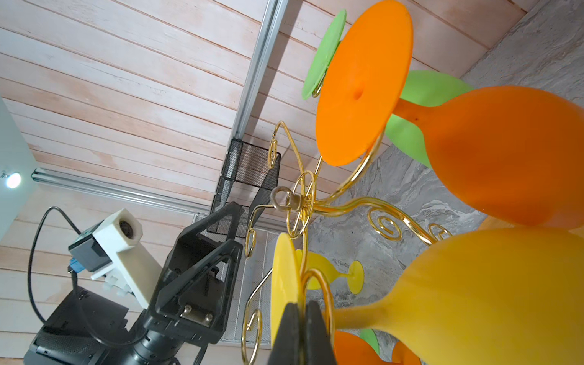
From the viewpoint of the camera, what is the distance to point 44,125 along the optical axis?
0.72 m

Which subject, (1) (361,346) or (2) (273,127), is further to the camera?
(2) (273,127)

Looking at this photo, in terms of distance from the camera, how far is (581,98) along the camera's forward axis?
0.981 ft

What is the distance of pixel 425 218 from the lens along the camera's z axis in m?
0.49

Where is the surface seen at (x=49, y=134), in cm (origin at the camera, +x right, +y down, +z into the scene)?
(-68.7, -13.0, 74.6)

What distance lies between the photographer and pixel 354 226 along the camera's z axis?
2.399 feet

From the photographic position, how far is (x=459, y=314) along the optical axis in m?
0.11

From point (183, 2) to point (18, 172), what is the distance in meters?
0.74

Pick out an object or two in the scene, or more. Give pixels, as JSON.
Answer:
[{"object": "yellow wine glass", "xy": [508, 310]}]

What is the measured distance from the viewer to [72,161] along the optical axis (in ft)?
2.74

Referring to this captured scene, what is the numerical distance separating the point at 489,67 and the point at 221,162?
2.253 feet

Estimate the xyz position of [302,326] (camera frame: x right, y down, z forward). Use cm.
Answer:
(0.3, 4.2, 8.2)

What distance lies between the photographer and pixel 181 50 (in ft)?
1.71

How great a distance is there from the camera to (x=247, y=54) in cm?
51.6

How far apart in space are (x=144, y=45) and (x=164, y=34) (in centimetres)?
5.6

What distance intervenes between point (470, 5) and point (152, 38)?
578mm

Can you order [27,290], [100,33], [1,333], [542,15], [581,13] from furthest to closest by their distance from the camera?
[27,290] → [1,333] → [100,33] → [542,15] → [581,13]

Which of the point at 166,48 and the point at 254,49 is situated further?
the point at 166,48
